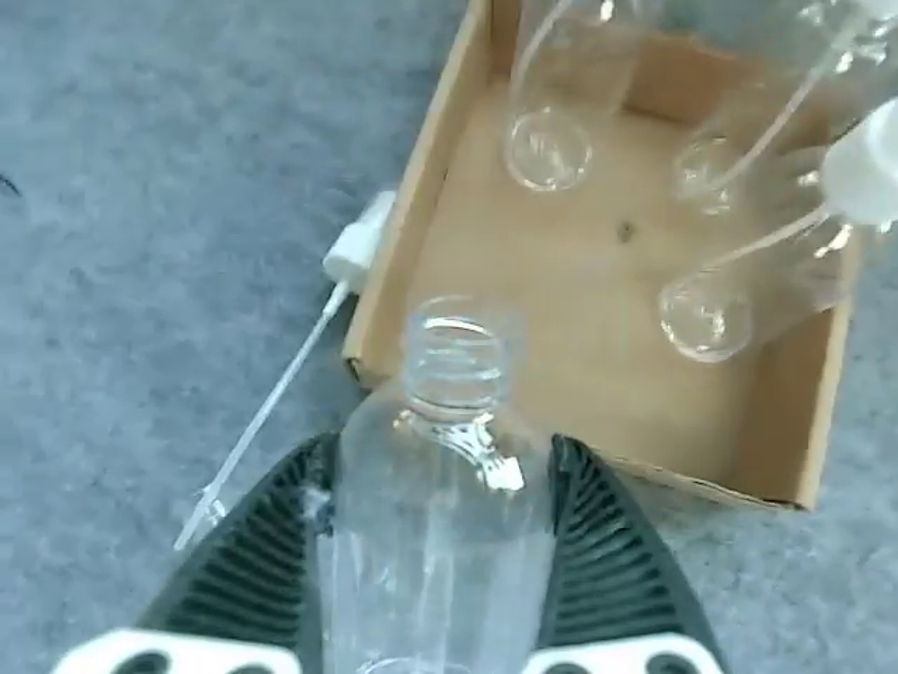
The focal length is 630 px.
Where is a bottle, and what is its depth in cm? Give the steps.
Location: (444, 539)
Opposite edges: (337, 485), (549, 485)
Size in pixels = 549 - 337 = 212 px
True size ~ 3.9 cm
Distance = focal length * true size / size in pixels = 630 * 3.9 / 212 = 11.6 cm
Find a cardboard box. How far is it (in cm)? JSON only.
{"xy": [734, 431], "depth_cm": 23.8}
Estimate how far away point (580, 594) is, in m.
0.087
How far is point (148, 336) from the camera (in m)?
0.241
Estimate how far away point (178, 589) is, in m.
0.082
